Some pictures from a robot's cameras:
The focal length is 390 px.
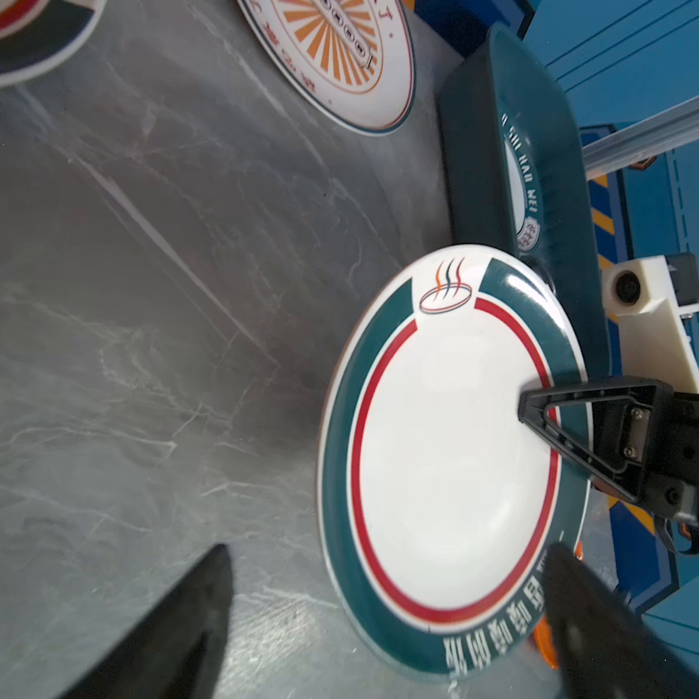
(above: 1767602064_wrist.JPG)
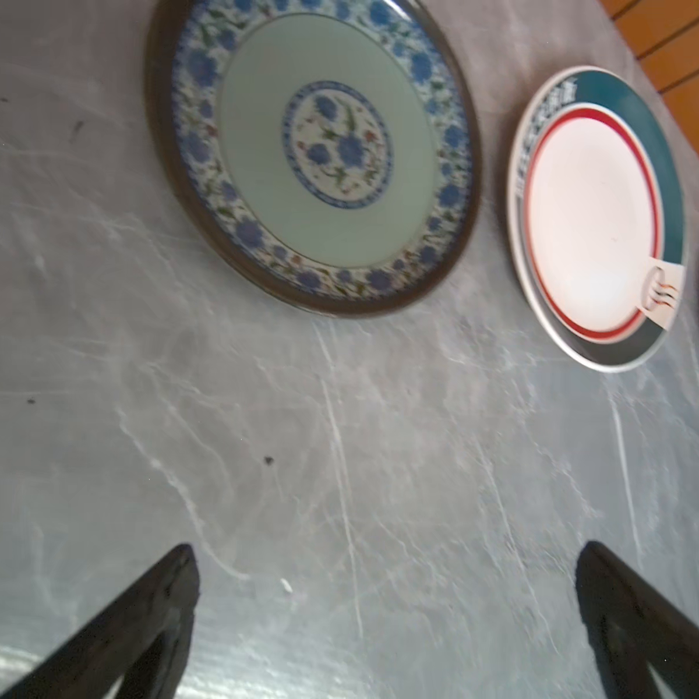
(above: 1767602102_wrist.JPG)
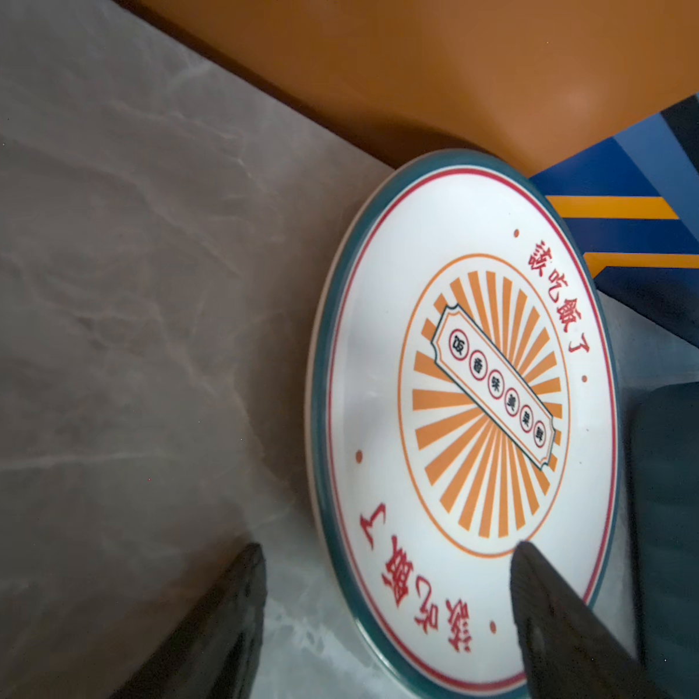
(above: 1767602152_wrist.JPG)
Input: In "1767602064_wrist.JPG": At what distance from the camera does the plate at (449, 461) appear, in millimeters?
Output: 192 mm
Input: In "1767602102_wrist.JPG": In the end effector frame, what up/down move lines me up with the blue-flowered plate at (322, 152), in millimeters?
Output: Up 80 mm
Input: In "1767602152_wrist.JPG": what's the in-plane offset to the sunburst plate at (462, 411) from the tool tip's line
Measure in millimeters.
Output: Right 29 mm; up 1 mm
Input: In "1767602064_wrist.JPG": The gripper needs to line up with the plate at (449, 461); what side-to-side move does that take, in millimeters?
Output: Right 31 mm
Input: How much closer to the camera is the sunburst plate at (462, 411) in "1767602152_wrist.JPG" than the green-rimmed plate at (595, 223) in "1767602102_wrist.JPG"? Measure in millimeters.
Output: 125 mm
